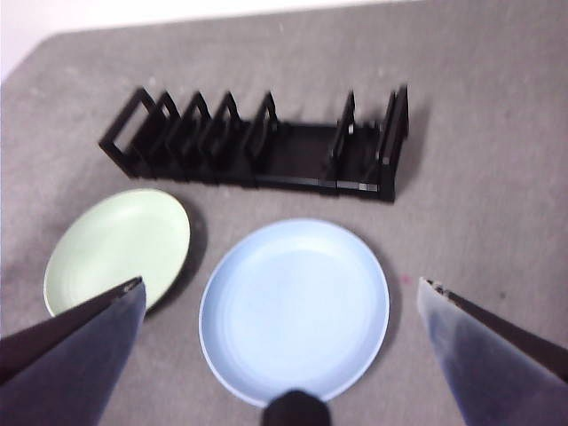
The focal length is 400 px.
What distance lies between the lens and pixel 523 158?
1.512 ft

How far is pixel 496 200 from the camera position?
441 mm

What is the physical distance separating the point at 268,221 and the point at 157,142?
0.713 ft

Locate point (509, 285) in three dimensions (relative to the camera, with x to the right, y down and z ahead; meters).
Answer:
(0.212, 0.071, 0.389)

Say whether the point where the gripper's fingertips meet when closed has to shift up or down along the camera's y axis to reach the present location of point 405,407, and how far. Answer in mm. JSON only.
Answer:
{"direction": "down", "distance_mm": 147}

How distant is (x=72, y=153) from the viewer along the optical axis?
0.686 metres

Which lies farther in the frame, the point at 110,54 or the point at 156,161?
the point at 110,54

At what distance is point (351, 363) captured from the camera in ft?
1.257

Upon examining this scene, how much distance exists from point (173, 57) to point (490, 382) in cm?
80.9

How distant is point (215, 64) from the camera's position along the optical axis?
2.394 ft

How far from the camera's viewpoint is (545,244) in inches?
15.82

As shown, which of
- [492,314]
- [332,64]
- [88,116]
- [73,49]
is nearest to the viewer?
[492,314]

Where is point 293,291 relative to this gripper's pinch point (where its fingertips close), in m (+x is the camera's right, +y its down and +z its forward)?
(0.003, 0.063, 0.310)

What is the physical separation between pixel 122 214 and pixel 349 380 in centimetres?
37.9

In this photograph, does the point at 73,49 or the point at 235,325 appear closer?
the point at 235,325

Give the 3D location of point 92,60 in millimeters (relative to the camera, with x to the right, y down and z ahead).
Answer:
(-419, -319, 850)

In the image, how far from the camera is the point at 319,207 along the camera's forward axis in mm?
499

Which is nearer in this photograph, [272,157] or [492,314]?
[492,314]

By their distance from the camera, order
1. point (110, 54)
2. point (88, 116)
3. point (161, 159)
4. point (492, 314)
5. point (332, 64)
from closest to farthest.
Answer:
1. point (492, 314)
2. point (161, 159)
3. point (332, 64)
4. point (88, 116)
5. point (110, 54)

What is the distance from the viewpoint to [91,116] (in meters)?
0.732

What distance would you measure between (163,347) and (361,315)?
0.725 feet

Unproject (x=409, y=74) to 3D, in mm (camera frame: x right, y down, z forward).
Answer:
(172, -199, 583)

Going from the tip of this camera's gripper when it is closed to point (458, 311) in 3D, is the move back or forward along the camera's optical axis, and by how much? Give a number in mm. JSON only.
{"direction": "back", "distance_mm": 23}

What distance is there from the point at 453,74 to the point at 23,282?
659mm

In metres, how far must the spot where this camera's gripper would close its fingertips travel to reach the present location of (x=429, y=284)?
0.047

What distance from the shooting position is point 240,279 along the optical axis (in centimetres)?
47.0

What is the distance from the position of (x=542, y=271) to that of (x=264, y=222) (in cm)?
30.4
